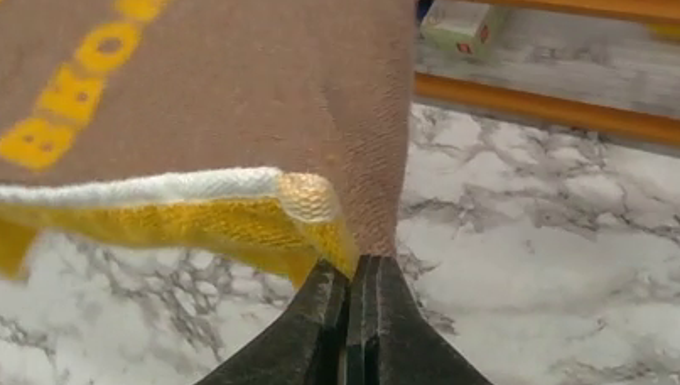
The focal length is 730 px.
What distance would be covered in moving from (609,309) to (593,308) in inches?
0.44

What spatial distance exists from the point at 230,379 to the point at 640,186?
49.2 cm

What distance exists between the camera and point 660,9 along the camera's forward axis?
1.285 ft

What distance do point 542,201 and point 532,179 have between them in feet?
0.072

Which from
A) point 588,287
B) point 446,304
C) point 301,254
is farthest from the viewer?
point 446,304

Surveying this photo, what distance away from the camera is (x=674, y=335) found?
1.517ft

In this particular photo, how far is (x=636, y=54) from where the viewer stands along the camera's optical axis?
0.567m

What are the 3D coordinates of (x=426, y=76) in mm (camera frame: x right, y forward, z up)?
(75, 626, 100)

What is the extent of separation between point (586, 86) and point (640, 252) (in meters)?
0.150

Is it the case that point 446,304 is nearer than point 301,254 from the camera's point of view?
No

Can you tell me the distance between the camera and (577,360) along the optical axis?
483 millimetres

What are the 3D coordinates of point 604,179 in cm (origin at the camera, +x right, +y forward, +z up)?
(19.9, 53.4, 1.0)

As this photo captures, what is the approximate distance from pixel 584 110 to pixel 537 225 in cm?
9.4

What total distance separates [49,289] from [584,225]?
52.3 centimetres

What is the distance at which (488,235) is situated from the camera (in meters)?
0.557

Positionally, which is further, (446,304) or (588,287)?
(446,304)

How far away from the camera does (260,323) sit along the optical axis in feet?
2.017

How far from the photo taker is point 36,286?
2.495ft

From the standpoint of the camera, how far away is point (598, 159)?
0.543 meters

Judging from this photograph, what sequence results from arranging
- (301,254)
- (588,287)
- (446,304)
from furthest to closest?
(446,304) > (588,287) > (301,254)

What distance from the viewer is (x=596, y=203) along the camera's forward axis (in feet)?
1.732

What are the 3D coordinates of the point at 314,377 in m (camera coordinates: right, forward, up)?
(-0.003, 0.085, -0.021)
